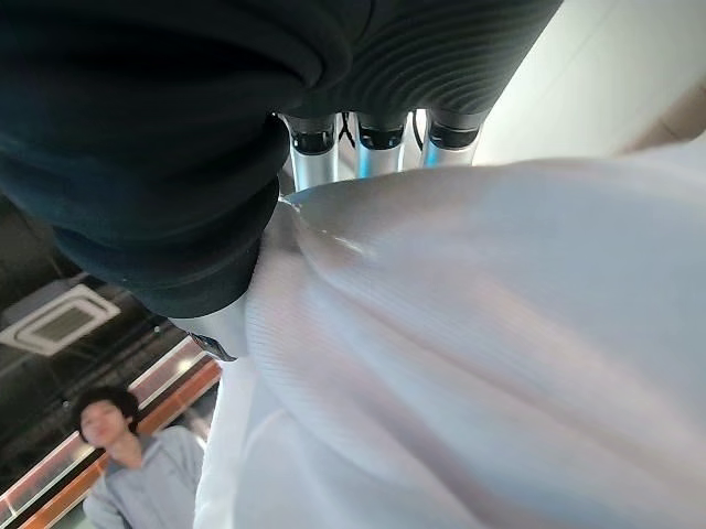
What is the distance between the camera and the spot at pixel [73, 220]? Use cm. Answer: 5.0
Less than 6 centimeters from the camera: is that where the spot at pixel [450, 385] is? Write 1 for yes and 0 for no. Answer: 0
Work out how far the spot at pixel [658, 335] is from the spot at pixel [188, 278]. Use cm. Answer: 10.8
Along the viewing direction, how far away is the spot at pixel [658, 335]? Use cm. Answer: 8.5
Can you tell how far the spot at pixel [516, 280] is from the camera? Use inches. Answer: 3.5
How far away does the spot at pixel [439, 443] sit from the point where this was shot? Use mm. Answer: 75
